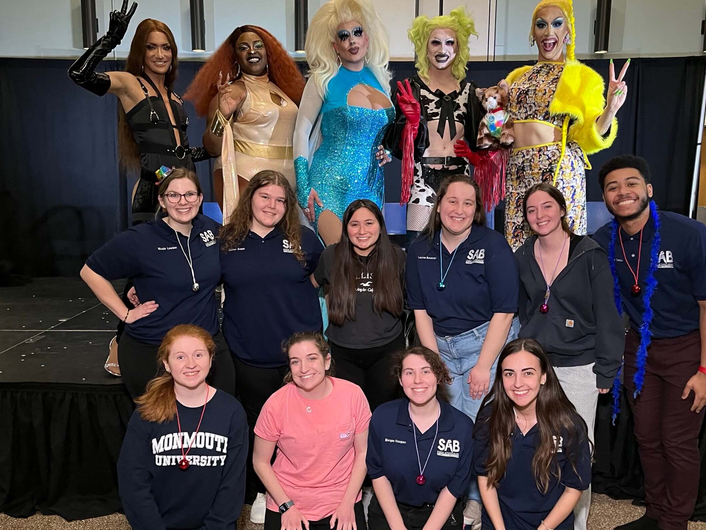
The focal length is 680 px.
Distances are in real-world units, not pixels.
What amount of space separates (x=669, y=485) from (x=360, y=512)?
3.70 feet

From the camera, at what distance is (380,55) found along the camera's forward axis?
2972mm

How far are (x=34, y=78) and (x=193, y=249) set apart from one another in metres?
4.56

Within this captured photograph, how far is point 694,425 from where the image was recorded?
239 centimetres

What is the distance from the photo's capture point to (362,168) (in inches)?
115

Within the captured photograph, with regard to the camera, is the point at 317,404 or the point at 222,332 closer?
the point at 317,404

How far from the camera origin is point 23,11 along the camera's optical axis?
19.9 feet

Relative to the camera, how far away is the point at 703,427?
2.65 meters

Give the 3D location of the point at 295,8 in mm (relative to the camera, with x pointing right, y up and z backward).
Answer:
(-496, 2197, -5999)

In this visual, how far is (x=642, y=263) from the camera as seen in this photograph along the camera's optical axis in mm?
2361

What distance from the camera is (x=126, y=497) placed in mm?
2003

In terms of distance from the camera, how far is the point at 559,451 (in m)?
2.02

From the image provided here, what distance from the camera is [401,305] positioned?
241 centimetres

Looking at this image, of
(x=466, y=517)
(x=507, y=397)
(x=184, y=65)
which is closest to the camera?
(x=507, y=397)

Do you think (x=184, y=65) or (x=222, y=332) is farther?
(x=184, y=65)

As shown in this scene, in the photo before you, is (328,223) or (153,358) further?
(328,223)

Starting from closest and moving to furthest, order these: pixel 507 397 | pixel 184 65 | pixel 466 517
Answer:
pixel 507 397 < pixel 466 517 < pixel 184 65

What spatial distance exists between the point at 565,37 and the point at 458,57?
0.44 metres

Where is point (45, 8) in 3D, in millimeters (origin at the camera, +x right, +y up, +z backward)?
(-2644, 2193, -6048)

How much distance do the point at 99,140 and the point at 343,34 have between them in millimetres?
4000

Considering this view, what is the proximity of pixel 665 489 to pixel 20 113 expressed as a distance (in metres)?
5.91

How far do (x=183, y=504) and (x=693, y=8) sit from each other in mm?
6108

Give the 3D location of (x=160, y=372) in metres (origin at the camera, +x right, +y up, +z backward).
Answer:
(-0.64, -0.36, -2.27)
